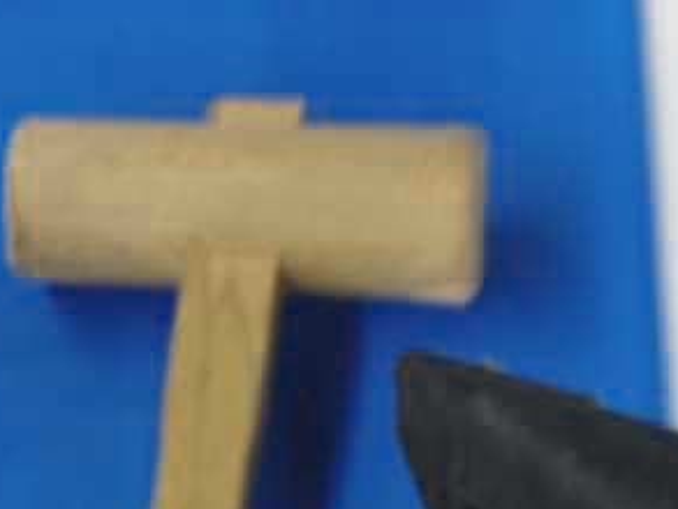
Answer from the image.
**Give the 3D distance separating the surface at (x=202, y=8) and the surface at (x=79, y=299). Use a full sentence.**
The distance separating the surface at (x=202, y=8) and the surface at (x=79, y=299) is roughly 4.5 inches.

**Give the 3D distance separating the surface at (x=172, y=415) and the surface at (x=200, y=116). Use a full sentence.**
The distance separating the surface at (x=172, y=415) and the surface at (x=200, y=116) is roughly 4.7 inches.

**Give the 3D distance separating the surface at (x=12, y=387) and the surface at (x=433, y=392). Use a full sentence.**
The distance separating the surface at (x=12, y=387) and the surface at (x=433, y=392) is roughly 9.9 inches.

**If you measured from the camera, would the surface at (x=105, y=42) or the surface at (x=433, y=392) be closer? Use a full sentence.**
Comparing how far the surface at (x=105, y=42) and the surface at (x=433, y=392) are from the camera, the nearer is the surface at (x=433, y=392).

**Say the depth of the surface at (x=172, y=415). Use a full sentence.**
The surface at (x=172, y=415) is at a depth of 13.4 inches.

